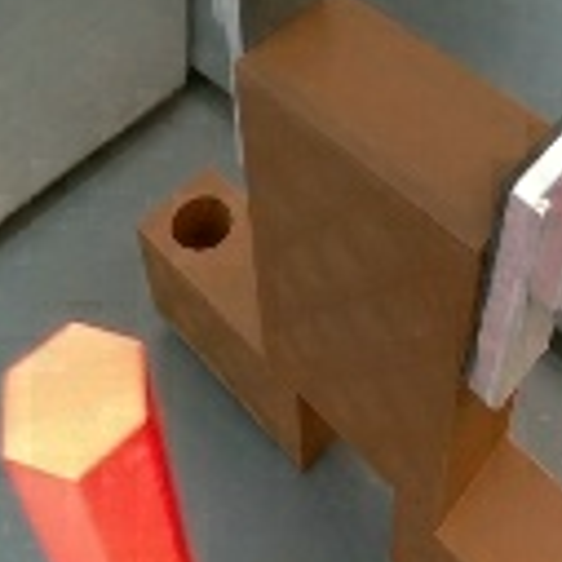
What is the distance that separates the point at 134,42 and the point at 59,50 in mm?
32

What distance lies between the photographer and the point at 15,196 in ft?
0.915

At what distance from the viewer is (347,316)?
16.0 cm

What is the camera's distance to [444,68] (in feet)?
0.492

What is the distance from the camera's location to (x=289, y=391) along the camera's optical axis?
200 mm

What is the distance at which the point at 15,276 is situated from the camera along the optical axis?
0.878 ft

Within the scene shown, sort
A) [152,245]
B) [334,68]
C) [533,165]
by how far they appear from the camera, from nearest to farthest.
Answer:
[533,165] → [334,68] → [152,245]

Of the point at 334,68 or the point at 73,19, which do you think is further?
the point at 73,19

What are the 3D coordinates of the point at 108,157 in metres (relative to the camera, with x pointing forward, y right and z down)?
(0.305, -0.072, -0.039)

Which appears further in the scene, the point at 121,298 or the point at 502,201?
the point at 121,298

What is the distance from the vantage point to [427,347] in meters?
0.144

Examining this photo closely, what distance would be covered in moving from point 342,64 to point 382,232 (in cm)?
3.1

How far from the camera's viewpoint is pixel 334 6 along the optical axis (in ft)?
0.541

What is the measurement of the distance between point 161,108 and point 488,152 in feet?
0.698

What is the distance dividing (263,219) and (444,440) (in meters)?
0.059

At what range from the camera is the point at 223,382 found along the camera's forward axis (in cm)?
22.8

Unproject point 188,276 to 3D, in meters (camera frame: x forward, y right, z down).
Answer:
(0.234, -0.030, -0.001)

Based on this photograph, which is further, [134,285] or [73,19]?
[73,19]

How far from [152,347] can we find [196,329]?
1.8cm

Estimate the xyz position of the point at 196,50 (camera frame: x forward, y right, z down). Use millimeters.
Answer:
(330, -38, -78)

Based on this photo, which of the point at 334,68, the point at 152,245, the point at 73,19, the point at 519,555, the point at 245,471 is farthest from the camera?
the point at 73,19

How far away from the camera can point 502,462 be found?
0.187 metres

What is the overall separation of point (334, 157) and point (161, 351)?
0.390 feet
